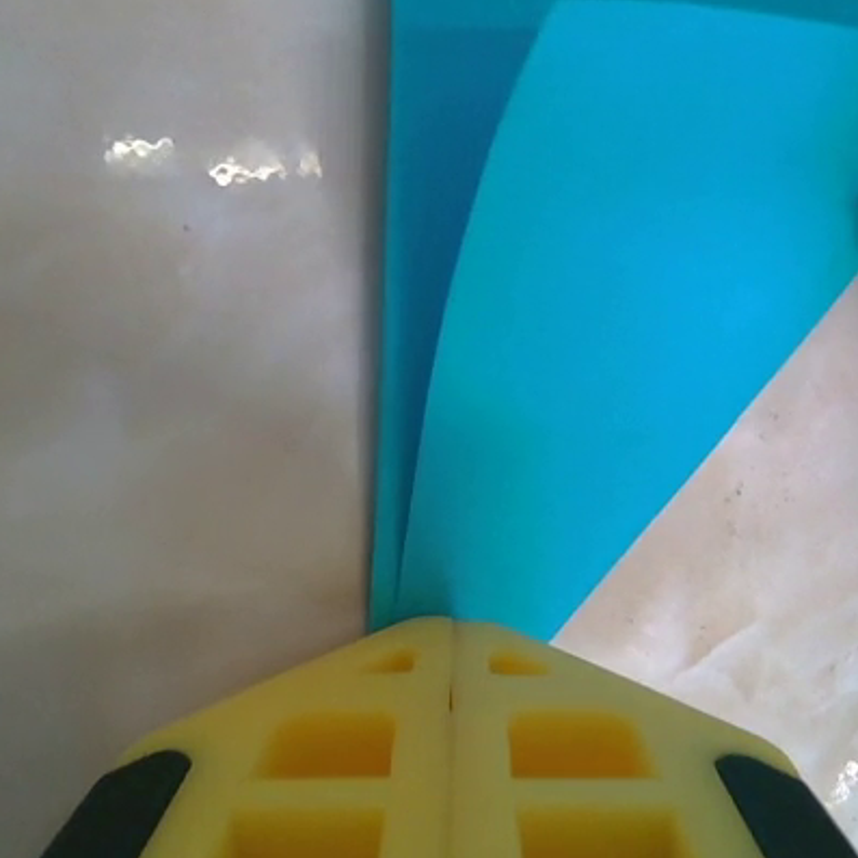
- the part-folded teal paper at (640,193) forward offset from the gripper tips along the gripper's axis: 23mm.
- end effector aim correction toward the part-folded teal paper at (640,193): Right: 20mm, up: 47mm.
